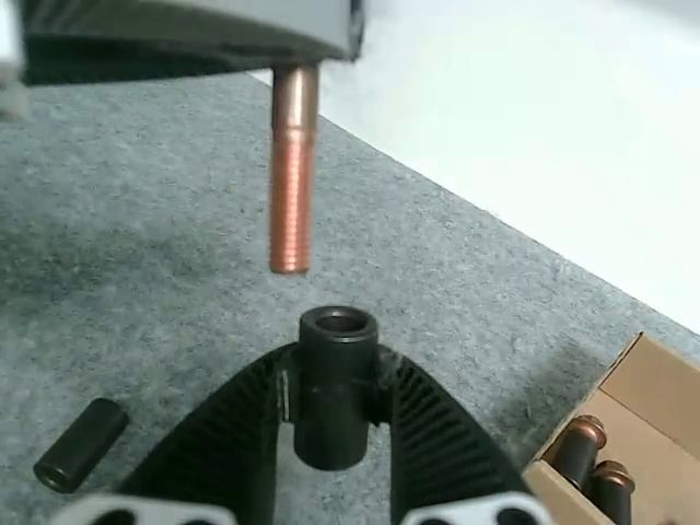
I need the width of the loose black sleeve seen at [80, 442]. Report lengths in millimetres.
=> 18 millimetres
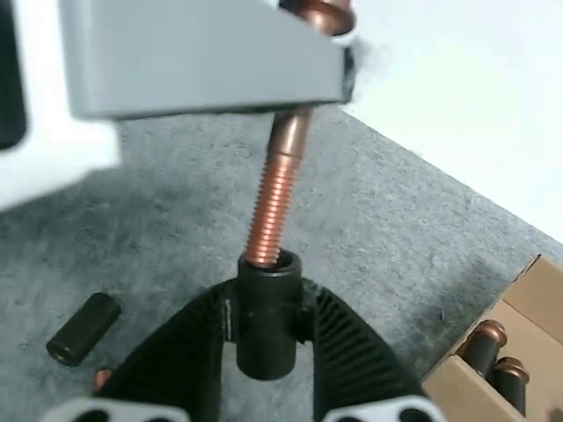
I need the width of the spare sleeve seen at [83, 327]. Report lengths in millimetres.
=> 17 millimetres
